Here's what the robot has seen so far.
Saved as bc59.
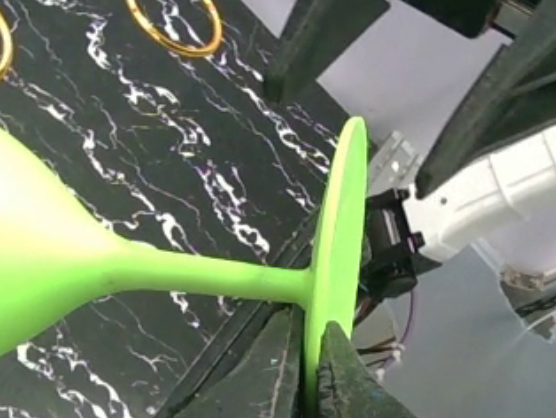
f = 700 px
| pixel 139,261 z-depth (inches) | 6 |
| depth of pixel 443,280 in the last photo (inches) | 33 |
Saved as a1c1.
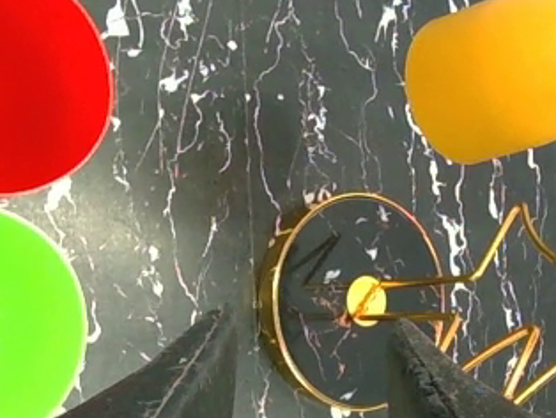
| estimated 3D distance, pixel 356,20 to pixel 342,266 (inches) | 8 |
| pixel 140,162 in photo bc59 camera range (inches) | 26 |
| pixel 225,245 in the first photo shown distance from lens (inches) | 26 |
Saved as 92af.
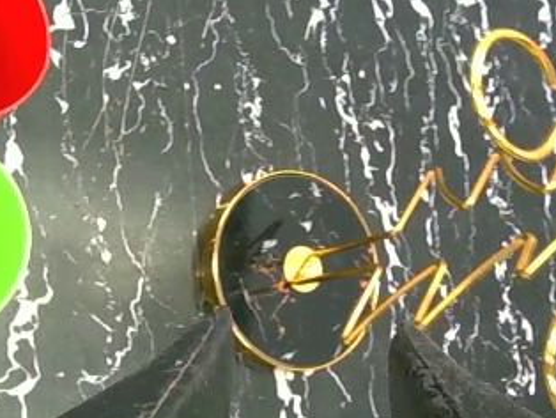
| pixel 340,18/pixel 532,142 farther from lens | pixel 532,142 |
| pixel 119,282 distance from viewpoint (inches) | 19 |
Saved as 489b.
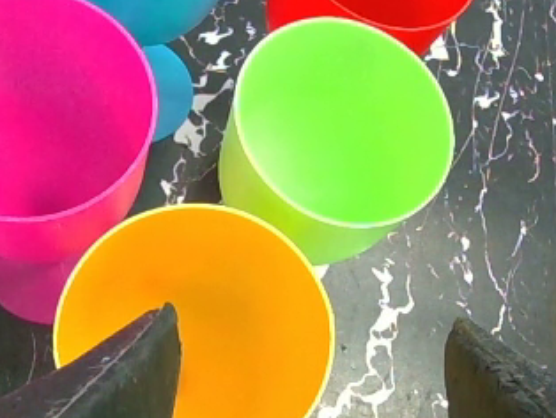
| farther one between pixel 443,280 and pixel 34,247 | pixel 443,280 |
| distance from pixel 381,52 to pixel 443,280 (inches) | 8 |
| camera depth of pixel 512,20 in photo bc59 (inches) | 10 |
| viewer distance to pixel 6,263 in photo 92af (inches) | 11 |
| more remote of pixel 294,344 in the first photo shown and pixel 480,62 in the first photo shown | pixel 480,62 in the first photo shown |
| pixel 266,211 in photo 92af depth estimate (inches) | 21 |
